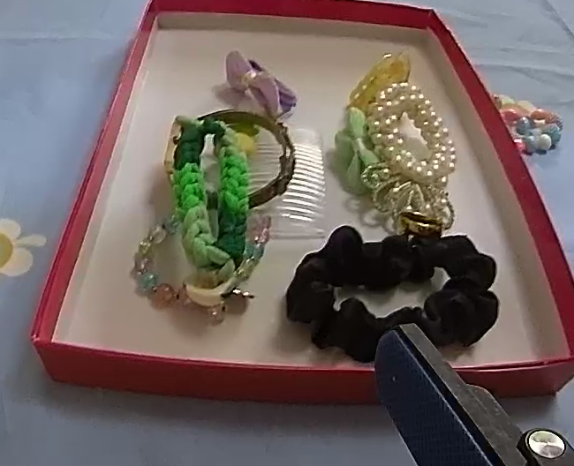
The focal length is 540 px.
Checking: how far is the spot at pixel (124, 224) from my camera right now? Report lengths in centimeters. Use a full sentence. The depth of the spot at pixel (124, 224) is 24.3 cm.
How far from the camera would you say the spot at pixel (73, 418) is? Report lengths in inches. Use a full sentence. Along the camera's viewing axis, the spot at pixel (73, 418) is 7.1 in out.
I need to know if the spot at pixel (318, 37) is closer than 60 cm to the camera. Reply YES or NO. YES
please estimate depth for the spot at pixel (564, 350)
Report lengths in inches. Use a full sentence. The spot at pixel (564, 350) lies at roughly 8.2 in from the camera.
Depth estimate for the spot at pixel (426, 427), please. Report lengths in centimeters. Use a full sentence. From where the picture was taken, the spot at pixel (426, 427) is about 9.8 cm away.
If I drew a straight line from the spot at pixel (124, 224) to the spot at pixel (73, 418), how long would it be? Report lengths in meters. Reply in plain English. Straight-line distance, the spot at pixel (124, 224) to the spot at pixel (73, 418): 0.097 m.
